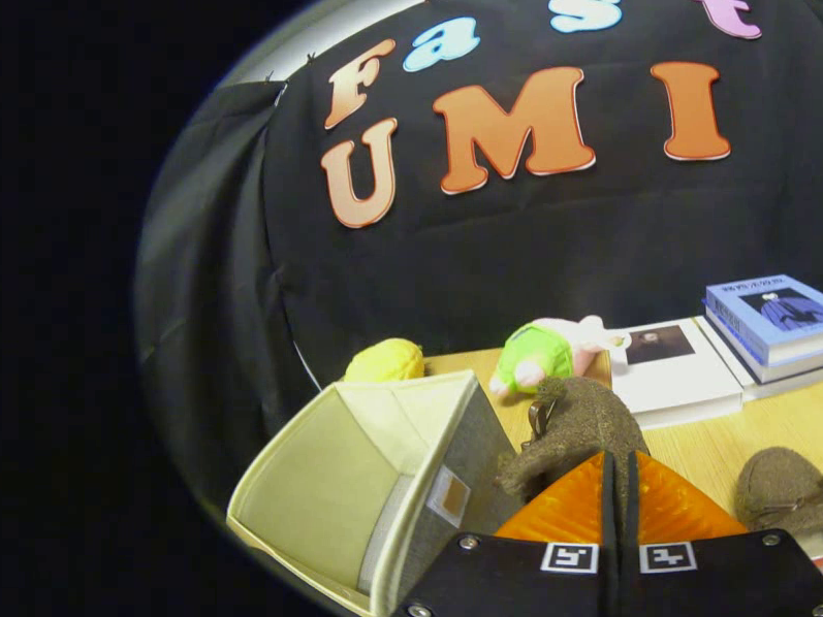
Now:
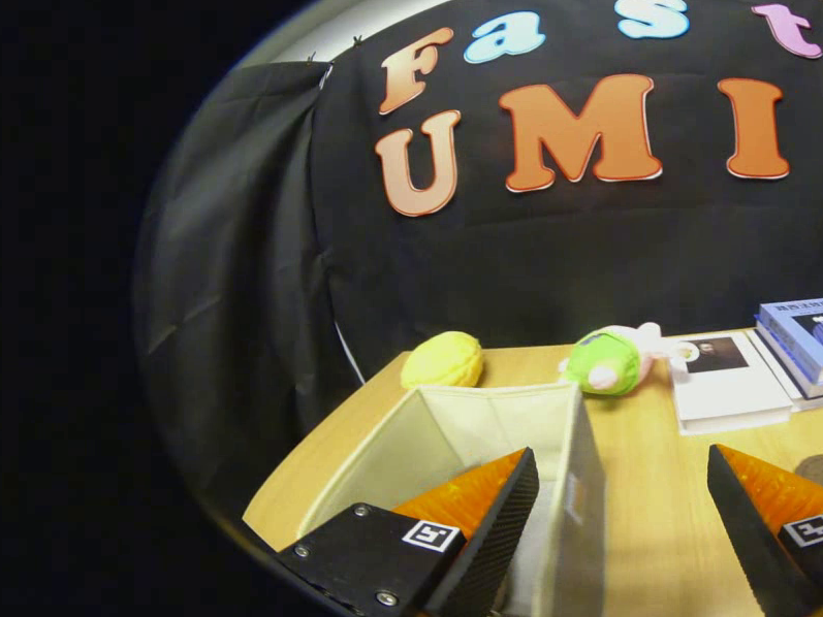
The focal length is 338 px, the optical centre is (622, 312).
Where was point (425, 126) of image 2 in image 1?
[365, 136]
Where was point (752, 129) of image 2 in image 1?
[688, 111]
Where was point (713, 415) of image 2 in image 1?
[654, 408]
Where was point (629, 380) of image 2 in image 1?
[560, 375]
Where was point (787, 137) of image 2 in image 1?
[726, 116]
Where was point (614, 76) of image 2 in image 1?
[545, 71]
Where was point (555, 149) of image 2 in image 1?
[487, 147]
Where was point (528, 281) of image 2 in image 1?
[469, 283]
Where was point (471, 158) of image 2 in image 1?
[407, 164]
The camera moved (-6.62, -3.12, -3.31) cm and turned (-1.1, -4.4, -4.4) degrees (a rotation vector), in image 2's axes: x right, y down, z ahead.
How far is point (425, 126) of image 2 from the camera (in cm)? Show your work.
Match in image 1: (365, 136)
Lens distortion: too large to triangulate
Estimated depth ≈ 62.4 cm
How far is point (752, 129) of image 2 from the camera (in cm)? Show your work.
Match in image 1: (688, 111)
Lens distortion: too large to triangulate
Estimated depth ≈ 63.4 cm
